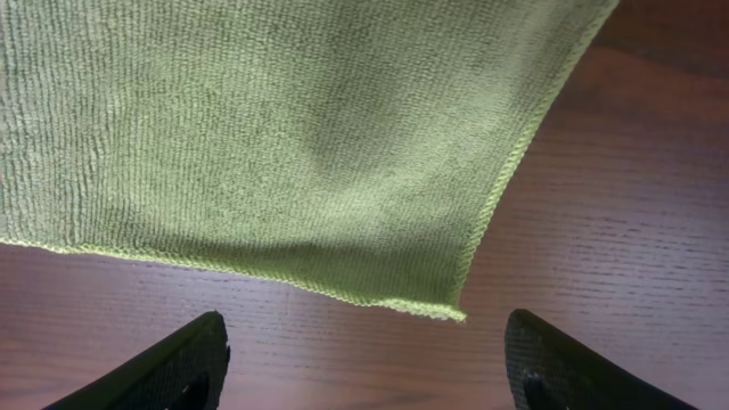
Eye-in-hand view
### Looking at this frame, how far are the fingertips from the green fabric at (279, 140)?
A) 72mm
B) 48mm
A

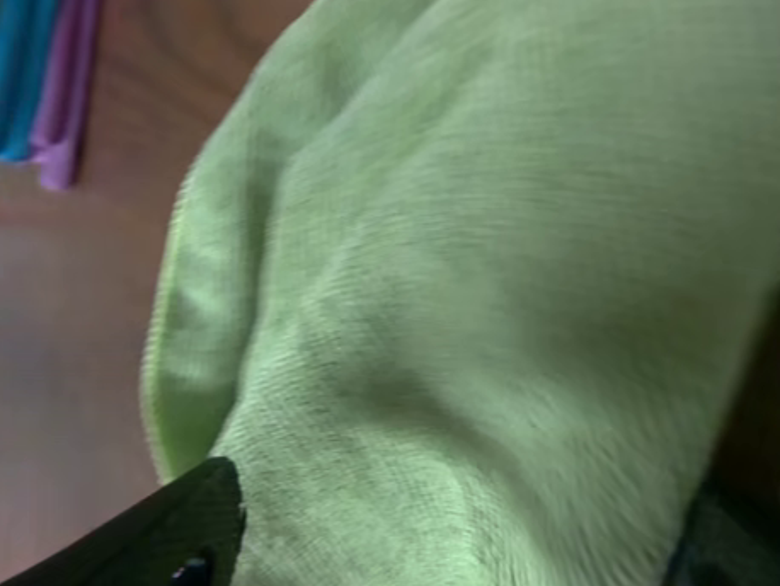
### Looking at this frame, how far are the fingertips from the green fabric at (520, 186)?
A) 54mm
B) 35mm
A

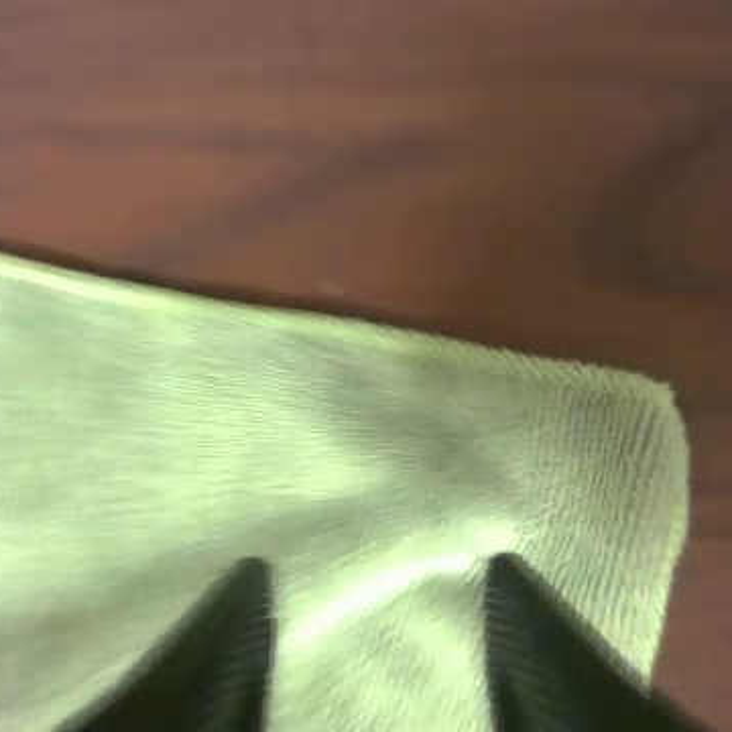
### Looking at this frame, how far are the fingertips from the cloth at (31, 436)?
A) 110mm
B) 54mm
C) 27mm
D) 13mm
A

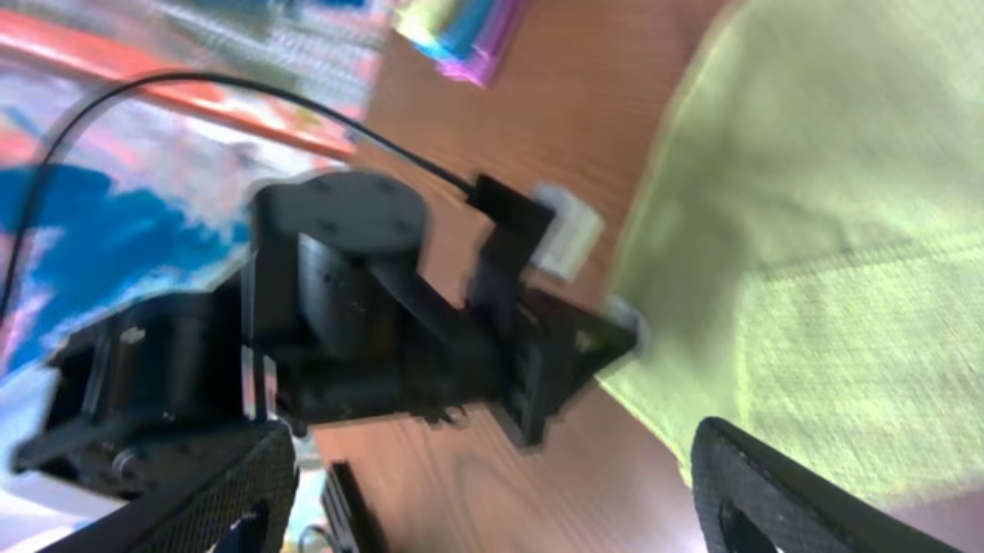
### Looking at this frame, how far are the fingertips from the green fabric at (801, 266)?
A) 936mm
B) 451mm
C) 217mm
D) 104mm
C

